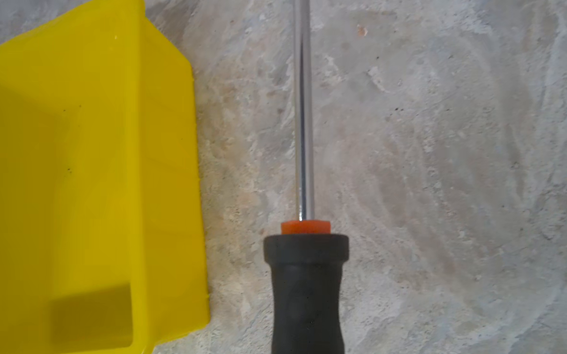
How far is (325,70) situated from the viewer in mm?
257

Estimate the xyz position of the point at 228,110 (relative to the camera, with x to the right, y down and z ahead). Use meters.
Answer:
(-0.045, -0.051, 0.284)

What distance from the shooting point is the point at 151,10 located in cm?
35.2

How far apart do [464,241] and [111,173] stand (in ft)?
0.968

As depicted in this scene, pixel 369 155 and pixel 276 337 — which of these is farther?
pixel 369 155

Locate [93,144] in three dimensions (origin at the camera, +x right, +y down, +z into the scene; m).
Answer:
(-0.175, -0.027, 0.325)

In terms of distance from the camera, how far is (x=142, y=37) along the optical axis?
23.8cm

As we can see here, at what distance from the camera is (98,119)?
32.9cm

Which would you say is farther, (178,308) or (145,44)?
(145,44)

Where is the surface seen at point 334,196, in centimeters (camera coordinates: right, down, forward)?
(3.8, 1.4, 22.9)

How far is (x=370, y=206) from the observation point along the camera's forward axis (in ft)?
0.712

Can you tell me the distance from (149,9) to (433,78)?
11.34 inches

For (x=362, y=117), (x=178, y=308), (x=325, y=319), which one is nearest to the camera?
(x=325, y=319)

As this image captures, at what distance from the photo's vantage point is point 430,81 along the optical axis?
0.222 meters

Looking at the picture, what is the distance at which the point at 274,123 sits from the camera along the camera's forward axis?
0.865 feet

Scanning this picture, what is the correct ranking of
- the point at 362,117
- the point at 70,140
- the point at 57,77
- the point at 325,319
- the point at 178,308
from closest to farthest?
the point at 325,319
the point at 178,308
the point at 362,117
the point at 57,77
the point at 70,140

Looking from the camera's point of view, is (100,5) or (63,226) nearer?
(100,5)

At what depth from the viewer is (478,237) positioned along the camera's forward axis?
0.611 ft

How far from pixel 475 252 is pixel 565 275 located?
48 mm

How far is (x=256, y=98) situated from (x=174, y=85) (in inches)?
2.50

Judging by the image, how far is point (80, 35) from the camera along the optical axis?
0.269m

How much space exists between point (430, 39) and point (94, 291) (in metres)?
0.328

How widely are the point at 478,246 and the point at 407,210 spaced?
0.047 meters
